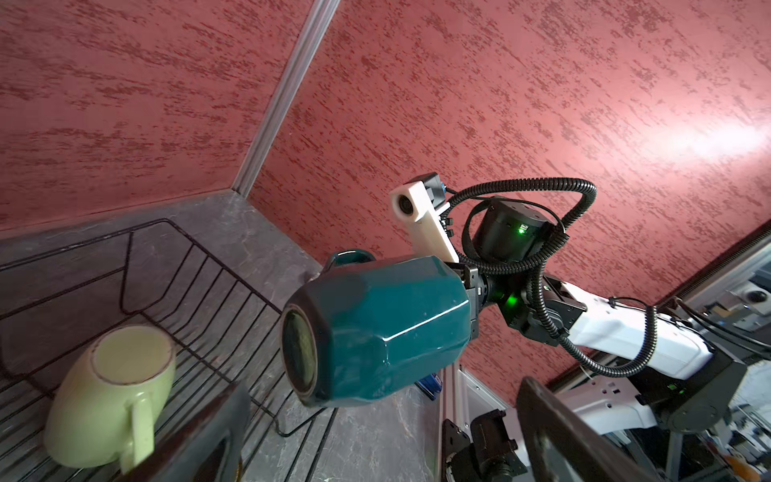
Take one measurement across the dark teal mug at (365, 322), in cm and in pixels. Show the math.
Real size ≈ 12.3 cm
Opposite edges: (283, 360), (460, 279)
Size in pixels = √((460 − 283)² + (360 − 279)²) = 195 px
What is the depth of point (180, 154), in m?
0.540
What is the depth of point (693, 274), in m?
0.610
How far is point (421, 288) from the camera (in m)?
0.168
